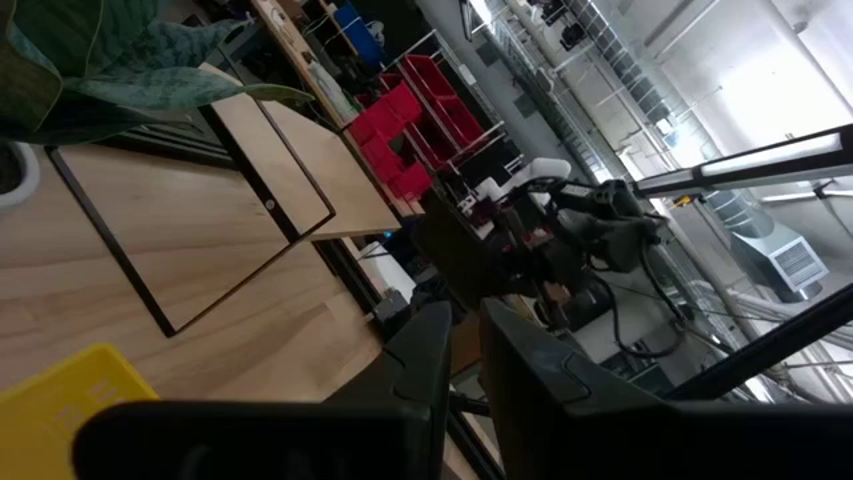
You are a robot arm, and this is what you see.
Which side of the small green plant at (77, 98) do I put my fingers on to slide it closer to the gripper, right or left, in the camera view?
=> left
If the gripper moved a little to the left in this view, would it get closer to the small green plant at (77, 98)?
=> yes
